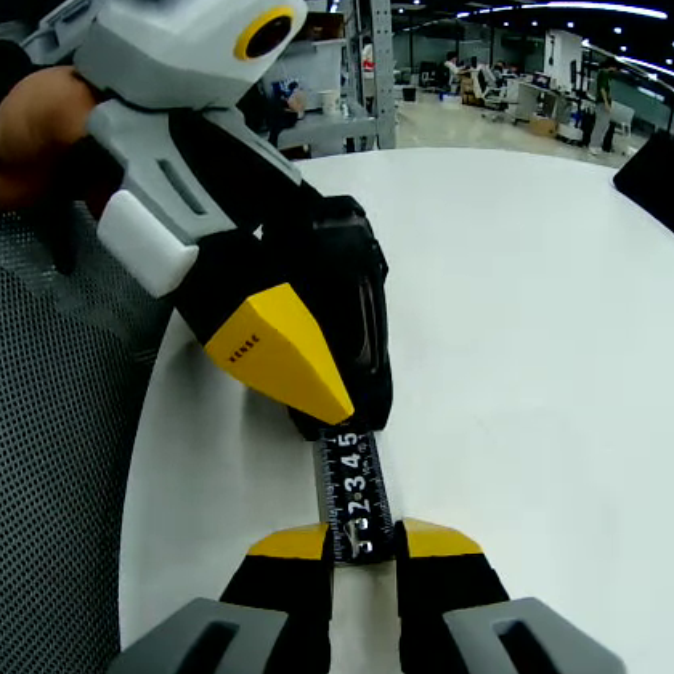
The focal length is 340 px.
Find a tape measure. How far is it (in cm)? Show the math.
Position in the image: (353, 499)
Edge pixels: (321, 502), (384, 489)
Size in the image = √((384 − 321)² + (502 − 489)²) = 64 px
Real size ≈ 2.4 cm
Depth = focal length × real size / size in the image = 340 × 2.4 / 64 = 12.8 cm
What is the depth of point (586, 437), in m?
0.138
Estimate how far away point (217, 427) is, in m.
0.159
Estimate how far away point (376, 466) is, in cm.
13.1
